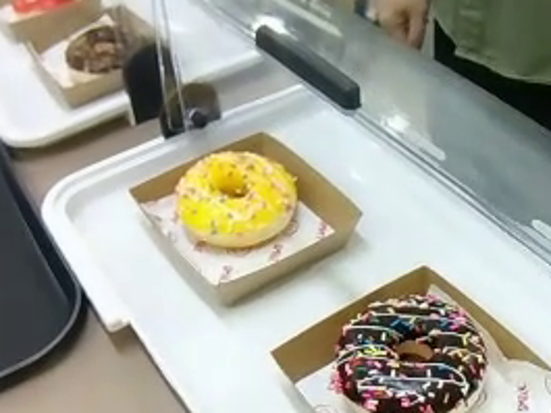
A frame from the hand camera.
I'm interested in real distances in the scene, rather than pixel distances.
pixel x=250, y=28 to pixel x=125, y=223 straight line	23.0 cm
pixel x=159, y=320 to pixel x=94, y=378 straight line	6.4 cm
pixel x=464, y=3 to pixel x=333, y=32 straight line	27.6 cm
